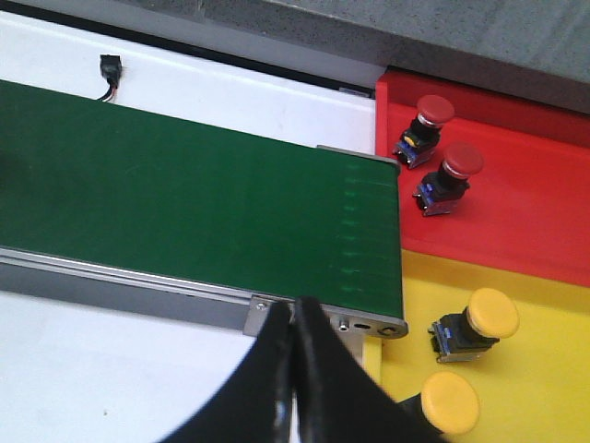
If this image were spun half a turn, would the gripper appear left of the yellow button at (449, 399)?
No.
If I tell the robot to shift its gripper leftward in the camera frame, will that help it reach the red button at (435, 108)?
No.
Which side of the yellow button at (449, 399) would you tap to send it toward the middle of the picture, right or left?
Right.
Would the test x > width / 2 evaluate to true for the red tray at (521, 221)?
Yes.
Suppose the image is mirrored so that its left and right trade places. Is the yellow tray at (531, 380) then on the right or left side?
Left.
